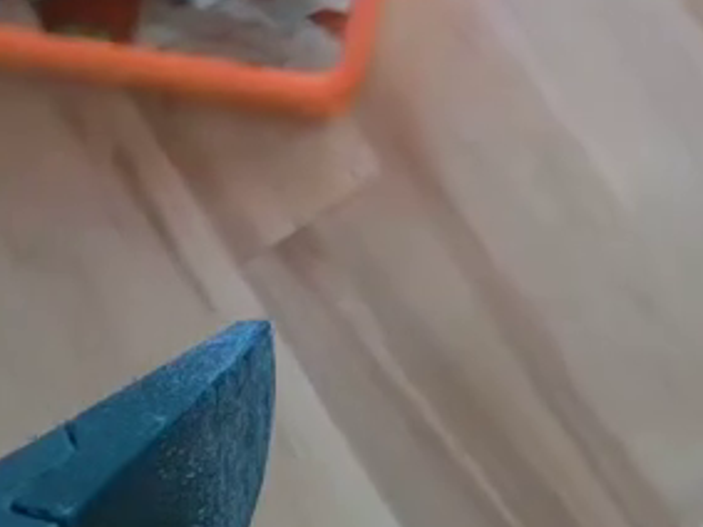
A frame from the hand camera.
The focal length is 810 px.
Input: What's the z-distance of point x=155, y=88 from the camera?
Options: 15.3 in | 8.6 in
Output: 8.6 in
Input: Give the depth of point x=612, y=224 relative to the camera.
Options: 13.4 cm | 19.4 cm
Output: 19.4 cm
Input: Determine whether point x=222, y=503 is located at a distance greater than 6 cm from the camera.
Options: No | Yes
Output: Yes
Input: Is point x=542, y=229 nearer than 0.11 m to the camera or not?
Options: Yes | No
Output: No
